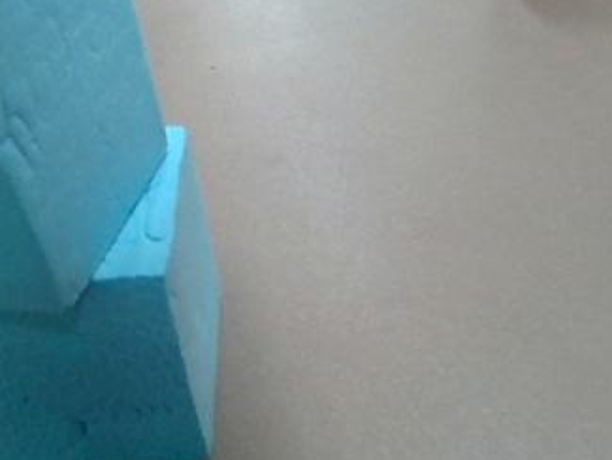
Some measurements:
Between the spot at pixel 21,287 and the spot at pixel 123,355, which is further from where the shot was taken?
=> the spot at pixel 123,355
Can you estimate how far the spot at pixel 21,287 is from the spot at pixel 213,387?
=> about 3.0 inches
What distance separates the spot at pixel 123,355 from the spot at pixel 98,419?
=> about 0.9 inches
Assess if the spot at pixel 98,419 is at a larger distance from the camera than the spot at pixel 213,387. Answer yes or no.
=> no
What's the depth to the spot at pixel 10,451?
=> about 6.6 inches
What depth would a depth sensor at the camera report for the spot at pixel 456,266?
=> about 8.9 inches
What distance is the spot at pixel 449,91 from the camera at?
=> about 12.5 inches
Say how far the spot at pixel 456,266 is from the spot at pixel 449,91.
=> about 4.6 inches
